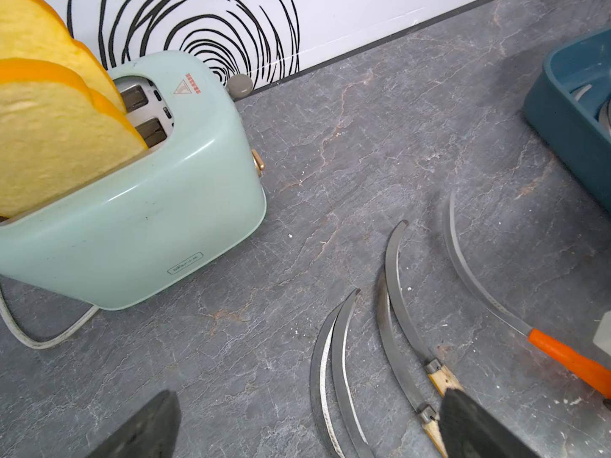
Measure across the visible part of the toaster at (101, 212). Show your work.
Real span ~ 20.9 cm
Opposite edges: (17, 279), (235, 108)
Span in pixels = sqrt((235 - 17)**2 + (279 - 108)**2) = 277 px
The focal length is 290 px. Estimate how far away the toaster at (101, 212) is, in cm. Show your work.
Depth = focal length * real span / span in pixels = 290 * 20.9 / 277 = 21.9 cm
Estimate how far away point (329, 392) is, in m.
0.30
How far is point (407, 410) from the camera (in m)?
0.29
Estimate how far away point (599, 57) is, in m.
0.43
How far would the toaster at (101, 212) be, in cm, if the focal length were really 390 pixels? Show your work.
Depth = focal length * real span / span in pixels = 390 * 20.9 / 277 = 29.4 cm
